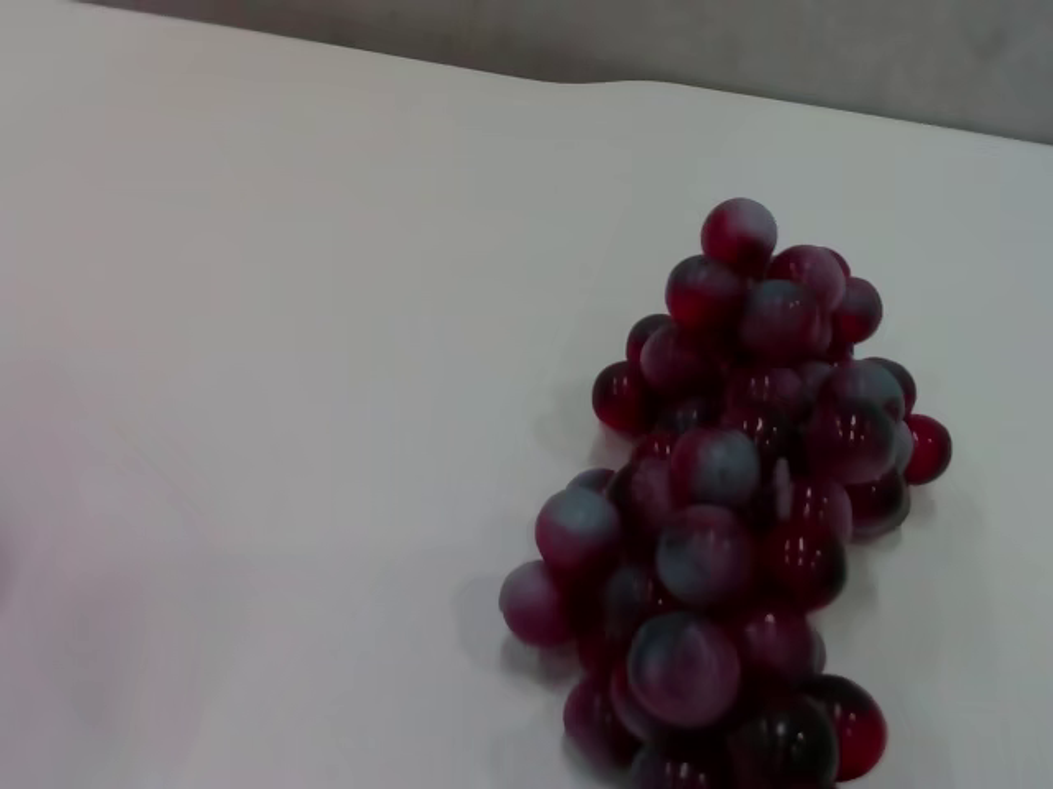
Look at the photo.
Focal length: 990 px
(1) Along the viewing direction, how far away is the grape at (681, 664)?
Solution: I'd say 18.8 cm.
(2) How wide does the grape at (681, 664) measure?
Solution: Roughly 2.1 cm.
